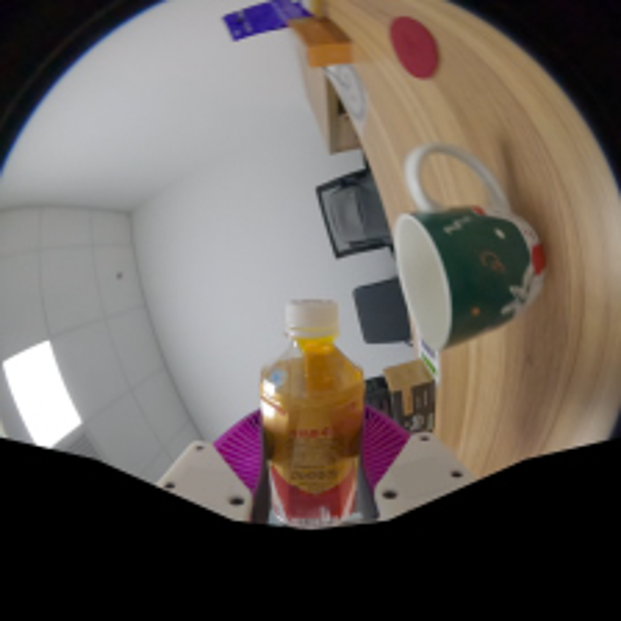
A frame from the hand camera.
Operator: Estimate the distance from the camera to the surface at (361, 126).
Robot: About 0.42 meters from the camera.
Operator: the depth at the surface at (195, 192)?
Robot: Maybe 1.51 meters.
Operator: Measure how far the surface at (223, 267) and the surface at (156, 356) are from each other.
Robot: Roughly 1.05 meters in a straight line.
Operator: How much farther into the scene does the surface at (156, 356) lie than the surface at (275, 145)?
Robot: The surface at (156, 356) is 0.39 meters farther back.
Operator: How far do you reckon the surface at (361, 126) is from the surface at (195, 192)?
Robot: Roughly 1.54 meters.
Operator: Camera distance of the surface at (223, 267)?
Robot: Approximately 1.60 meters.
